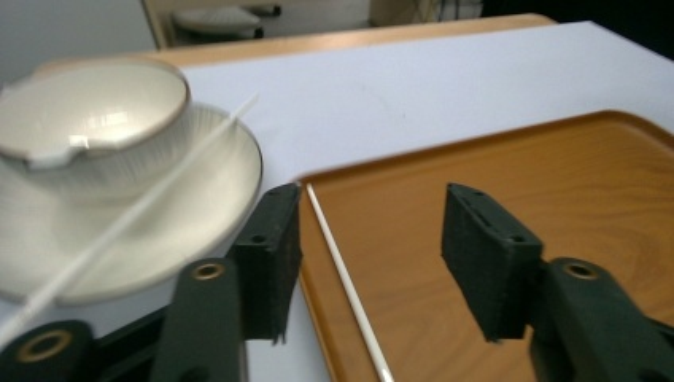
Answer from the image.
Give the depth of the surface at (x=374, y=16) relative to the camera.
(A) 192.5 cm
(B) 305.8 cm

A

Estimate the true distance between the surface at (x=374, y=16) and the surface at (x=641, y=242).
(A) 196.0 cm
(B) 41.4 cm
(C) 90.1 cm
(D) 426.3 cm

A

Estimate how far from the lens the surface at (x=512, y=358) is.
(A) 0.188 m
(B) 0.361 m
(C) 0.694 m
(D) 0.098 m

A

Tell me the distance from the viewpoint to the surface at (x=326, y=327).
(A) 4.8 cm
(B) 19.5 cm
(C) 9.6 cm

B

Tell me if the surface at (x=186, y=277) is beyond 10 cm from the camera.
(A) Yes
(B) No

B

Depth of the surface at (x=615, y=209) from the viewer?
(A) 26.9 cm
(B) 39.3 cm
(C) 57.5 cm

A

